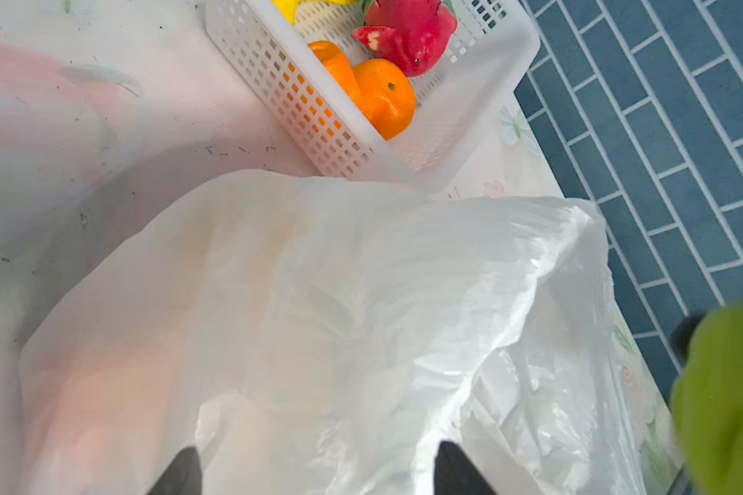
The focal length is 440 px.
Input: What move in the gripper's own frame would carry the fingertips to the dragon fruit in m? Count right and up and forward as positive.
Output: (0.092, 0.043, 0.392)
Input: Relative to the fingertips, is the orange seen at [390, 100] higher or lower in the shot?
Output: higher
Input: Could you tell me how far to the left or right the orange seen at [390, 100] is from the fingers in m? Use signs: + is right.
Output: 0.066
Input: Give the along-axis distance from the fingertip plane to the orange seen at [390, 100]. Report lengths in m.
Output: 0.335
